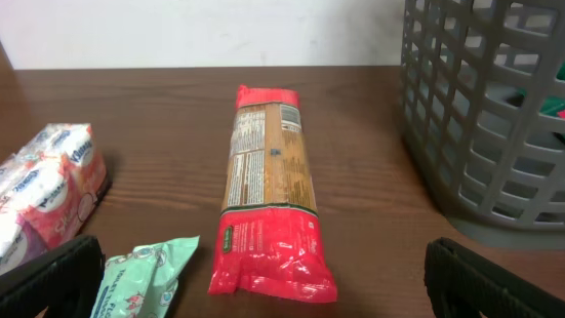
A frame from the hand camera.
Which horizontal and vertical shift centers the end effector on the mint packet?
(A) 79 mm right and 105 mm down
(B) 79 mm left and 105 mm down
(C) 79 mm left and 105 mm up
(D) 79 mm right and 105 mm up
B
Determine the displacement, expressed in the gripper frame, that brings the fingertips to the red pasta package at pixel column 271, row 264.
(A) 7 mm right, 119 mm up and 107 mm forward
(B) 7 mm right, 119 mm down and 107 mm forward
B
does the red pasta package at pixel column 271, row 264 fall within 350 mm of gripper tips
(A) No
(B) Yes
B
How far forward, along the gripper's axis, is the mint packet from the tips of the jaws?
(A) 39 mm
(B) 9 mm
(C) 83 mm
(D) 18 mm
C
